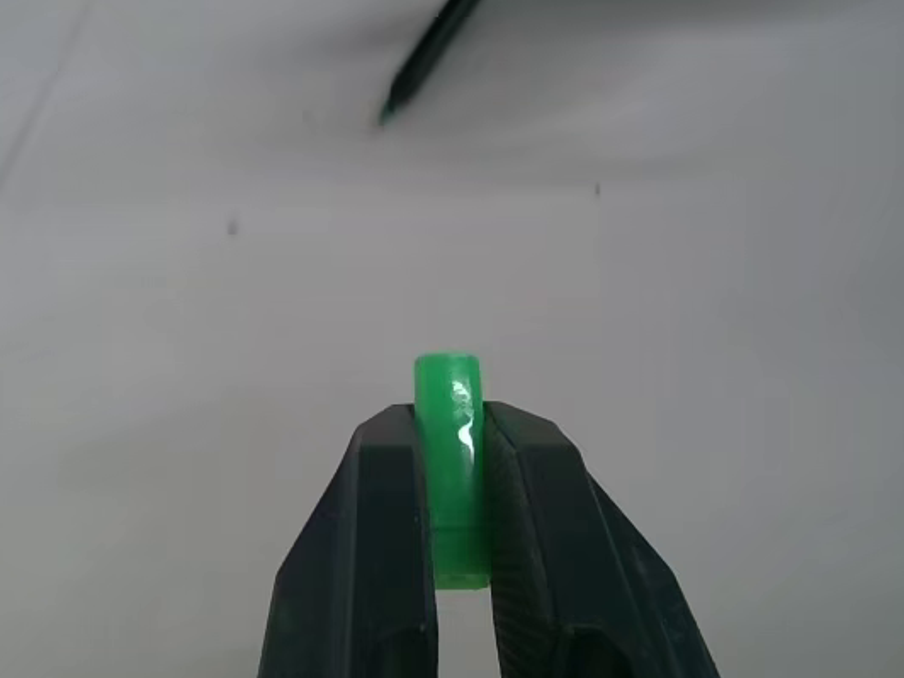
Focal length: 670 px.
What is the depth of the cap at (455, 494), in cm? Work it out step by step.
Actual size ≈ 3.2 cm
Opposite edges: (444, 352), (463, 589)
Size in pixels = sqrt((463 - 444)^2 + (589 - 352)^2) = 238 px
Distance from the camera = focal length * actual size / size in pixels = 670 * 3.2 / 238 = 9.0 cm
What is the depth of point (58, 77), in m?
0.326
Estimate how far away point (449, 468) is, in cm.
8.9
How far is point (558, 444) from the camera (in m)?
0.078
